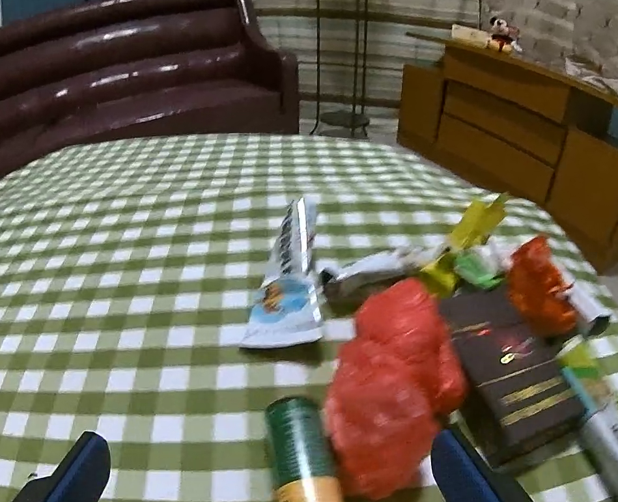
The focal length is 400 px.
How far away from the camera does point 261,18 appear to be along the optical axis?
6.759 feet

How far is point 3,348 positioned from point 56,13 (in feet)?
7.231

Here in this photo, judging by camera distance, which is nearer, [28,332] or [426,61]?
[28,332]

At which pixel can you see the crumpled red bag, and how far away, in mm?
(388,402), 113 mm

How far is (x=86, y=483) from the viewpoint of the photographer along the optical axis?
0.253 ft

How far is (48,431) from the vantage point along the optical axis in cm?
13.4

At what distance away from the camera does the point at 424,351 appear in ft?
0.422

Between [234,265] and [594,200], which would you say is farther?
[594,200]

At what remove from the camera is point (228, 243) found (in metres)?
0.249

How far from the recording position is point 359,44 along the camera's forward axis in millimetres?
1984

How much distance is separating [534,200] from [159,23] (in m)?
2.007

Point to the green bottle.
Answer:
(305, 477)

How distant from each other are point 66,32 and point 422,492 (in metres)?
2.356

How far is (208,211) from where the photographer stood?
281 mm

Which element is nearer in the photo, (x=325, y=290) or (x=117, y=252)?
(x=325, y=290)

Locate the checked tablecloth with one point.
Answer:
(69, 305)

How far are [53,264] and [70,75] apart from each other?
202.3 cm

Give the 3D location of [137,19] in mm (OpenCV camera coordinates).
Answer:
(-876, -1322, 1790)

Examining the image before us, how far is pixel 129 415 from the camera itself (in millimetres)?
146

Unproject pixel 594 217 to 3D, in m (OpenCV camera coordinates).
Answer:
(1.049, -0.178, 1.197)

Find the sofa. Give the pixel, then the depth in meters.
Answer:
[108, 83], 1.699 meters
